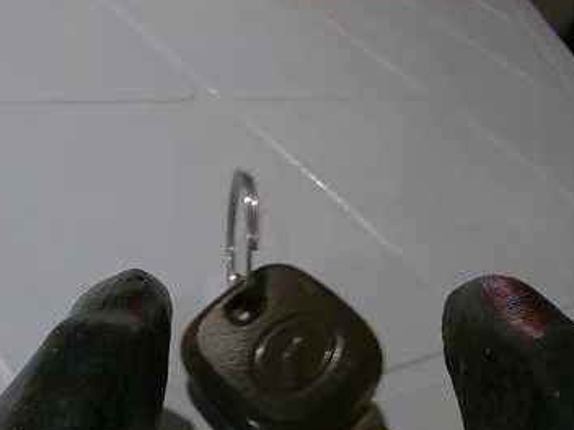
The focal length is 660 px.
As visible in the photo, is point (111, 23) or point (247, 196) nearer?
point (247, 196)

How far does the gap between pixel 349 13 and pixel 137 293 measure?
11.53 inches

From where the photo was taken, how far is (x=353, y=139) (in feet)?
0.777

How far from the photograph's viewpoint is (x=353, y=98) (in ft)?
0.879

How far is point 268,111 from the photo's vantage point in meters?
0.230

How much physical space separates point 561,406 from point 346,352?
0.175 feet

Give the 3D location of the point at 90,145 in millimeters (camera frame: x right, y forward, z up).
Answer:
(-52, 173, 18)

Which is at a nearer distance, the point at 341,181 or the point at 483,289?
the point at 483,289

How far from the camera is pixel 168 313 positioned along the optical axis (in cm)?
10.7

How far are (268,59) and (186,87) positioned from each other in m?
0.056

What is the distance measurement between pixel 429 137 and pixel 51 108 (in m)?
0.147

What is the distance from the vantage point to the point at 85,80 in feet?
0.658

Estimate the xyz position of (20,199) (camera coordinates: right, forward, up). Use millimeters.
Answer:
(-60, 146, 3)

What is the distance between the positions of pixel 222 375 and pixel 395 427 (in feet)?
0.131

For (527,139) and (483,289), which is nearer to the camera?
(483,289)

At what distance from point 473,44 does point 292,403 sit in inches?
13.50

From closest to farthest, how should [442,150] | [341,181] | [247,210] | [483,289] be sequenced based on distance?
[483,289], [247,210], [341,181], [442,150]

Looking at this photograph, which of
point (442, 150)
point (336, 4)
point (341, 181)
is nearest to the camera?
point (341, 181)

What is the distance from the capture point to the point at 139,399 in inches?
3.17

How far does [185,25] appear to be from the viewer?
0.862ft

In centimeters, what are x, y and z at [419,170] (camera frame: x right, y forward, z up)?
(4.6, 23.7, 1.5)

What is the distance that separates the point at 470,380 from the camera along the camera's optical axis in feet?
0.321

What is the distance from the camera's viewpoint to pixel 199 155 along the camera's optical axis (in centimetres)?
18.9
